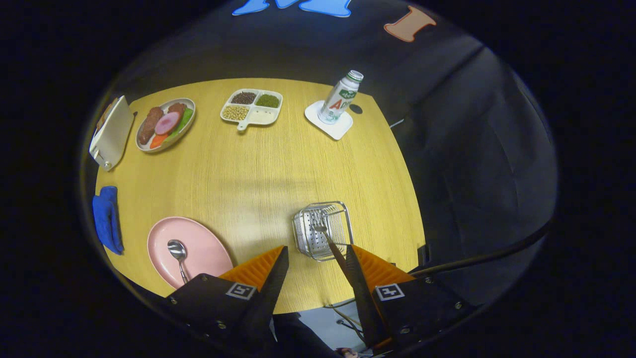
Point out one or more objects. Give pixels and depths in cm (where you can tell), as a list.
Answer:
- wire cutlery holder (323, 229)
- yellow wooden table (259, 168): 33.4 cm
- pink plate (201, 248): 21.9 cm

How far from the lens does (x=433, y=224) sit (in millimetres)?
666

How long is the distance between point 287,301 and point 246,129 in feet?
1.521

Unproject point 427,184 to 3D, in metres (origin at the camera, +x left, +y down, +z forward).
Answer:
(-0.502, -0.005, 0.660)

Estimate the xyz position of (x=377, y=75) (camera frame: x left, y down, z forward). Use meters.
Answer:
(-0.221, -0.496, 0.472)

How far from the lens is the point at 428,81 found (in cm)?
44.2

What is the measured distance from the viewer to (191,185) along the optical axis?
0.861 ft

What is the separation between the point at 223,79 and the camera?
38.9 cm

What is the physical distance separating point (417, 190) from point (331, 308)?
2.318 ft

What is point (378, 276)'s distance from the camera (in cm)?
8.7

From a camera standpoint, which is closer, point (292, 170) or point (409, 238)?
point (292, 170)

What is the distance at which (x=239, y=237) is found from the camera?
264 millimetres

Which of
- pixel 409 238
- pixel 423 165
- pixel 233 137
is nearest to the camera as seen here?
pixel 233 137

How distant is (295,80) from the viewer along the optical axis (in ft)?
1.646

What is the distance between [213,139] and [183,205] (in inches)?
7.44

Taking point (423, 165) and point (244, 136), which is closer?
point (244, 136)

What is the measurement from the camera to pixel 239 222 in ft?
0.907
